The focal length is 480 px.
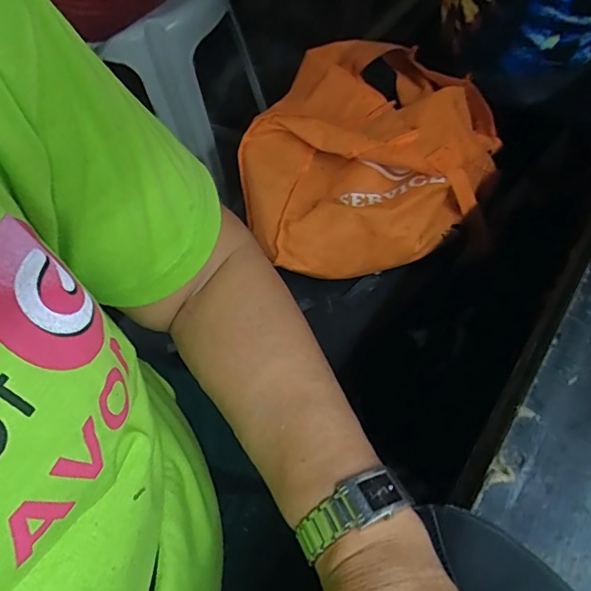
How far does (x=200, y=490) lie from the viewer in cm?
33.5

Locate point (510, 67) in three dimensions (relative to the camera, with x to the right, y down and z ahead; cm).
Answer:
(26.4, -28.0, 59.3)

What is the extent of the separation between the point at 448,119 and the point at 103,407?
48.5 centimetres

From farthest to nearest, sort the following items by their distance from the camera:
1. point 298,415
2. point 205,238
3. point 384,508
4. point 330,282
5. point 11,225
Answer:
point 330,282
point 205,238
point 298,415
point 384,508
point 11,225

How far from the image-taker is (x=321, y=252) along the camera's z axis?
53.6 cm

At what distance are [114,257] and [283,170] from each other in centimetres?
37.2

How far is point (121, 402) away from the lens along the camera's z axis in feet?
0.719

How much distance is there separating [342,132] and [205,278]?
34.8cm

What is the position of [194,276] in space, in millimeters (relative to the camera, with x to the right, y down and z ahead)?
(-59, -11, 284)

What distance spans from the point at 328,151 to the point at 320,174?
30 millimetres

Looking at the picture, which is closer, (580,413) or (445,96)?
(580,413)

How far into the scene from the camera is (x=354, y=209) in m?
0.531

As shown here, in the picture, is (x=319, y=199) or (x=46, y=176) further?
(x=319, y=199)

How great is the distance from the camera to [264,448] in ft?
0.859

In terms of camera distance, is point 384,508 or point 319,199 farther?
point 319,199

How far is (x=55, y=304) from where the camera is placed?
7.35 inches

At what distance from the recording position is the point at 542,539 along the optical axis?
0.242 meters

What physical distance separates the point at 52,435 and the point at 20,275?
0.197 feet

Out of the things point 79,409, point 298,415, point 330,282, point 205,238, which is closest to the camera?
point 79,409

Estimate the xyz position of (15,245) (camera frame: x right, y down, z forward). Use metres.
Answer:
(-0.099, -0.018, 0.171)

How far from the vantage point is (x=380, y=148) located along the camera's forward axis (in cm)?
54.3

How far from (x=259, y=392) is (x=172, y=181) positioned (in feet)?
0.415

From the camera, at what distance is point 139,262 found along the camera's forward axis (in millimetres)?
258
